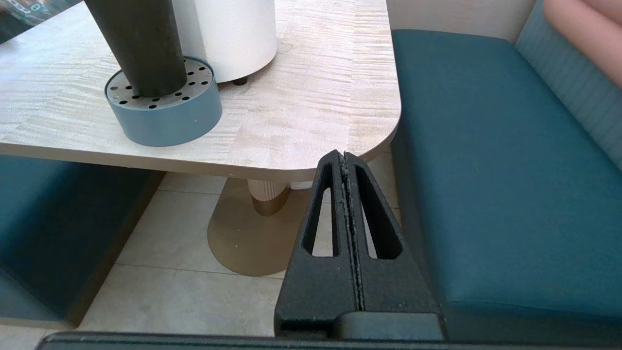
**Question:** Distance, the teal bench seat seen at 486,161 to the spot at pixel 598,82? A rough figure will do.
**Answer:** 471 mm

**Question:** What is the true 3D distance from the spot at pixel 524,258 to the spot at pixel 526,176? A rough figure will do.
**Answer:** 242 mm

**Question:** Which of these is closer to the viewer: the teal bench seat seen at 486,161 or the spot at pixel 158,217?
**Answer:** the teal bench seat seen at 486,161

